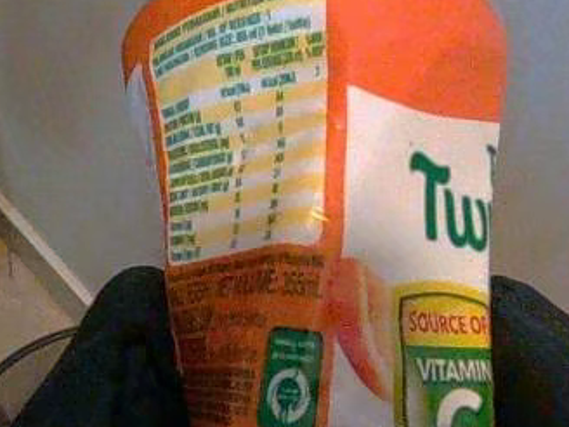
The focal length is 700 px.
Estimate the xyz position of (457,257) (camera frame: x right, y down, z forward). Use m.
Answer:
(0.018, 0.005, 0.074)

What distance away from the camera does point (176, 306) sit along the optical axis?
81mm

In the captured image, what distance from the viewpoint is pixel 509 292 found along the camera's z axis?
0.084 metres

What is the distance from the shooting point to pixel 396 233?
7.2 centimetres

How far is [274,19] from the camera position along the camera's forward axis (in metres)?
0.075

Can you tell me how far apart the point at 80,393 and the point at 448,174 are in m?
0.044

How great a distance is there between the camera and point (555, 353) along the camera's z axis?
0.075 m

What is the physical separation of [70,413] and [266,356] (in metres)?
0.020

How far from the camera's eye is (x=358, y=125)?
0.073 metres

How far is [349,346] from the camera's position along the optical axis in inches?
2.72

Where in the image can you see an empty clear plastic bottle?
(316, 266)

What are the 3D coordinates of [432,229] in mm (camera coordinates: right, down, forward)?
(15, 2, 74)

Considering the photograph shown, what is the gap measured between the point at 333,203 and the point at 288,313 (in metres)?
0.012

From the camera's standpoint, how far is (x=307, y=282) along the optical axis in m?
0.071

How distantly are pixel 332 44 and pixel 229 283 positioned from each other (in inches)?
1.07
